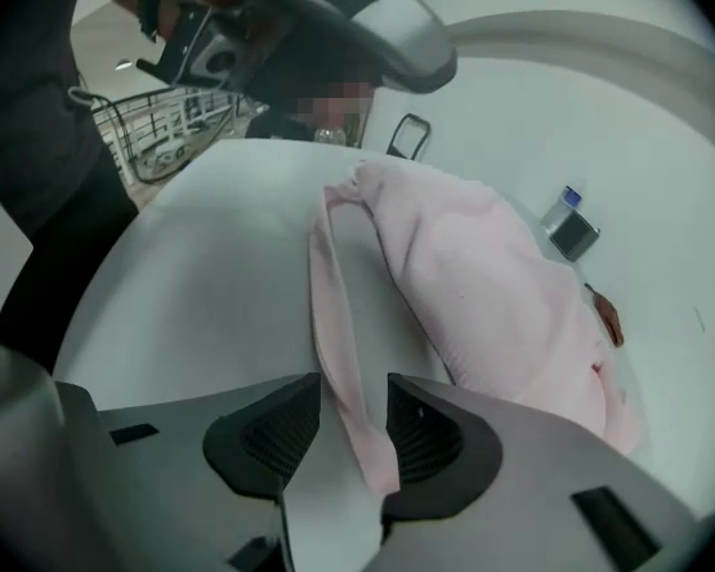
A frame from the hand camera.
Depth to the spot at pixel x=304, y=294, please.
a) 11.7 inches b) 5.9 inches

b

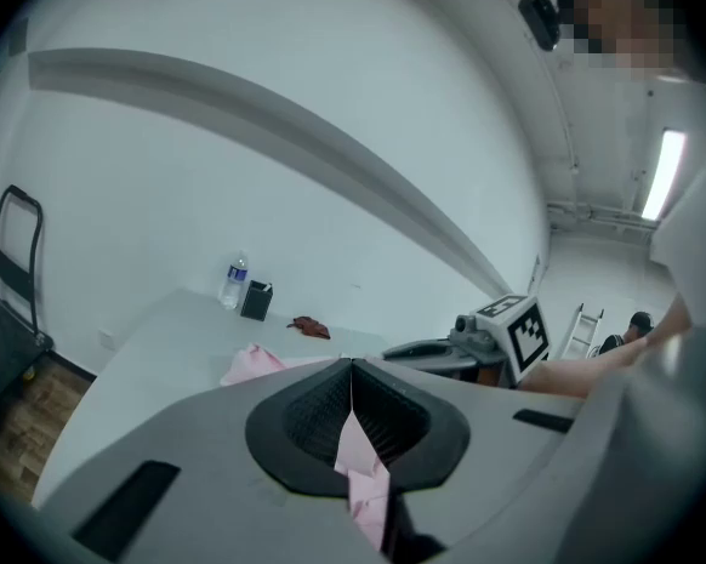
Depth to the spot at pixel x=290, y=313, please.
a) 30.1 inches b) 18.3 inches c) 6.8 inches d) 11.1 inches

a

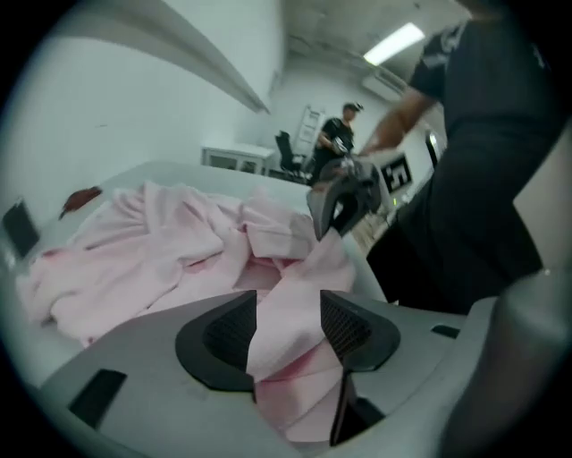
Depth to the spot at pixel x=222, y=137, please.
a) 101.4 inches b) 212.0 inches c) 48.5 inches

c

